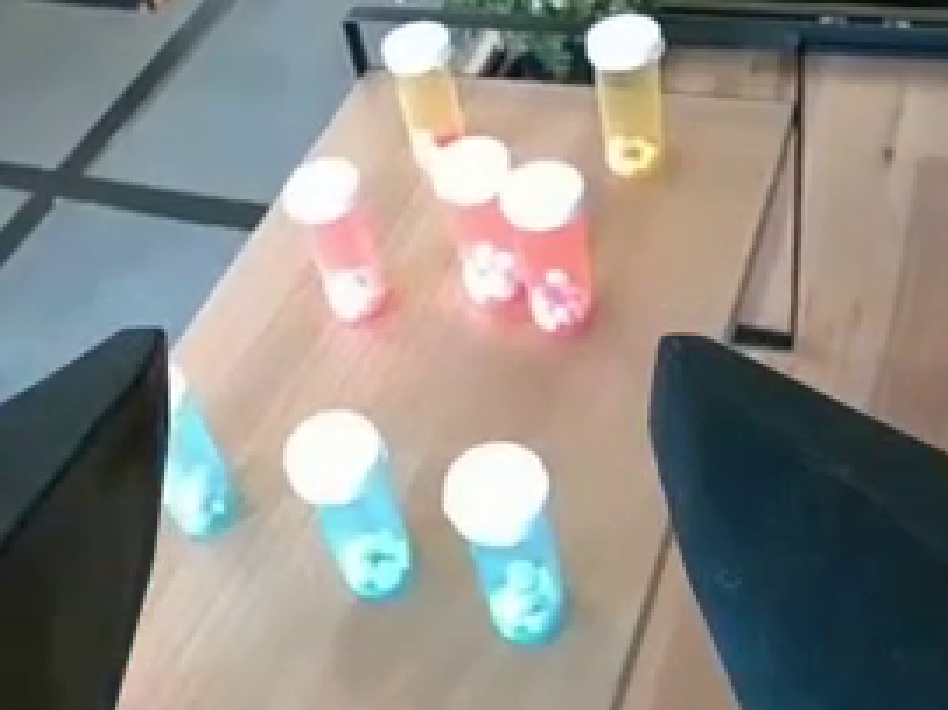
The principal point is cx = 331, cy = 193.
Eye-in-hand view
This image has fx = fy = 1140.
Input: Give the position of the pink bottle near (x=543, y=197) in the camera frame (x right, y down, z forward), in cm.
Output: (7.1, 0.2, 37.3)
